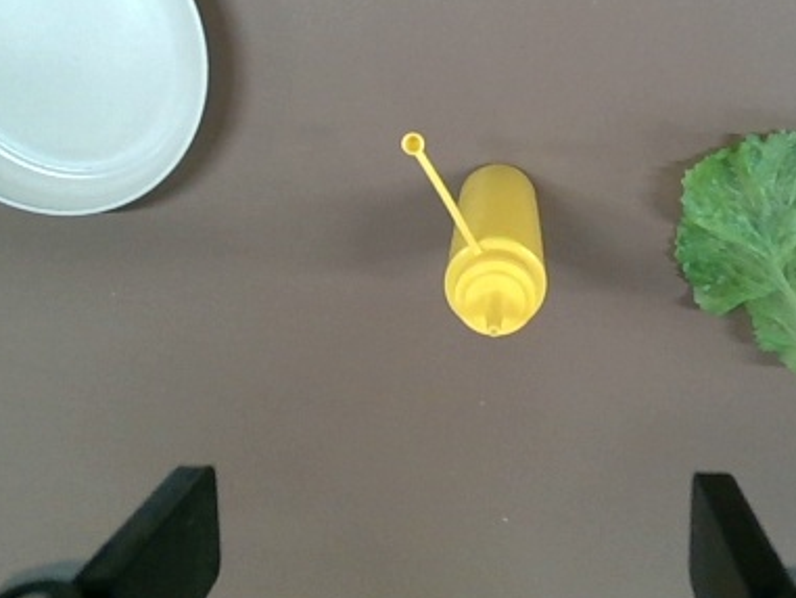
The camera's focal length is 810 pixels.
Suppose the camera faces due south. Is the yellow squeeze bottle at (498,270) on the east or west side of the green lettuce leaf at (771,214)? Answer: East
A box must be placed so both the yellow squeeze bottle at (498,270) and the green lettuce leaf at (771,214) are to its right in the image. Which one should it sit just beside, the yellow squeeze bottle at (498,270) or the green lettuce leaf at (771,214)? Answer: The yellow squeeze bottle
